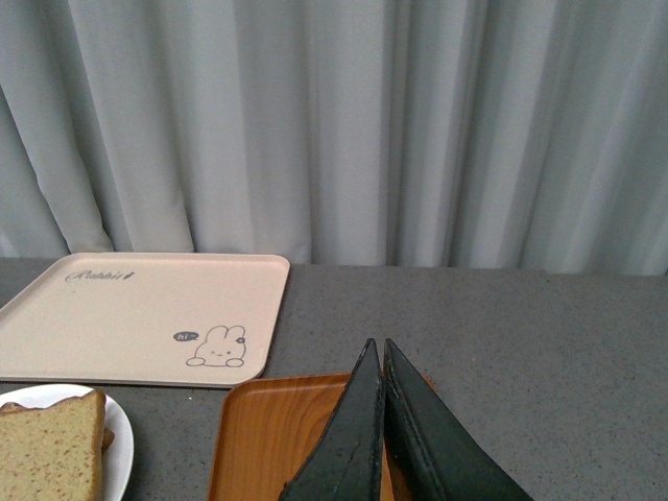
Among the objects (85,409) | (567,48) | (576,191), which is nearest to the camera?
(85,409)

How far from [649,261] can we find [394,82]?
0.489 m

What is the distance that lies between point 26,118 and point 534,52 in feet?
2.169

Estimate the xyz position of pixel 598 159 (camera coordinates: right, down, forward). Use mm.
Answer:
(367, -134, 572)

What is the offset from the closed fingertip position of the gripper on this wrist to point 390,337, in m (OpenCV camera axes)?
(0.064, 0.081, 0.428)

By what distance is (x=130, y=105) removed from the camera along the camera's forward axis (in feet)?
1.780

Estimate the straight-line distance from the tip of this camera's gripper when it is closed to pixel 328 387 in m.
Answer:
0.371

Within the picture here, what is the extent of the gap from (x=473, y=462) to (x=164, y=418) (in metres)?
0.435

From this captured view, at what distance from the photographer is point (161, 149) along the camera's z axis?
0.585m

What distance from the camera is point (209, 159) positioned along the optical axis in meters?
0.593

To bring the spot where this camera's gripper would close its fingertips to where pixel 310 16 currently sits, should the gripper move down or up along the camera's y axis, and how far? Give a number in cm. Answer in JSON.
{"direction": "up", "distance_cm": 31.9}

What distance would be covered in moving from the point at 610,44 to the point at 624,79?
0.048 meters

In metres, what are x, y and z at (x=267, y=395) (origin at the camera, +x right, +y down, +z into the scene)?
(-0.072, 0.149, 0.444)

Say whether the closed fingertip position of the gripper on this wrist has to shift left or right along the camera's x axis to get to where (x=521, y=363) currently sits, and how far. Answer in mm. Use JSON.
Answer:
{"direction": "right", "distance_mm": 212}

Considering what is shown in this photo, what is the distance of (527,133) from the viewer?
56.1 cm

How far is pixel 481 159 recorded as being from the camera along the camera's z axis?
61.2cm

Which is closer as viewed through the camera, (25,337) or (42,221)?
(25,337)

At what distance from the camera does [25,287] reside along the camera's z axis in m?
0.624

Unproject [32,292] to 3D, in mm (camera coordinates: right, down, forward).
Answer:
(-445, 55, 608)

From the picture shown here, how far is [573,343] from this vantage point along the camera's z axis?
51.6cm

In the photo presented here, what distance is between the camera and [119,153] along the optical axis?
0.576 meters

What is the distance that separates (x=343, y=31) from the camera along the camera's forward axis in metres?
0.509

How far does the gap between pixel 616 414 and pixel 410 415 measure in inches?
18.34

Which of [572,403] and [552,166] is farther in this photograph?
[552,166]

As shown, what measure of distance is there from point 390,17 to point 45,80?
44.9 cm

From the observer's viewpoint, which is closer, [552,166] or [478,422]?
[478,422]

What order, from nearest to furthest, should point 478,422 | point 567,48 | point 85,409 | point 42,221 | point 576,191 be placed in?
point 85,409 → point 478,422 → point 567,48 → point 576,191 → point 42,221
